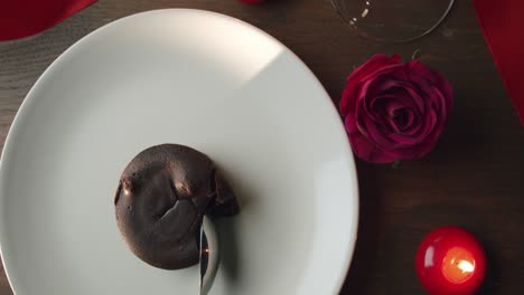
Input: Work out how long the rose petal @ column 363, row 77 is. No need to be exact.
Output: The actual length of the rose petal @ column 363, row 77 is close to 45 millimeters.
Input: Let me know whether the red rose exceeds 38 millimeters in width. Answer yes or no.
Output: yes
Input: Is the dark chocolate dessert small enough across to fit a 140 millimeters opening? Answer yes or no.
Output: yes
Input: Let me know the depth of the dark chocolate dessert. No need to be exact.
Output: In camera coordinates, the dark chocolate dessert has a depth of 561 millimeters.
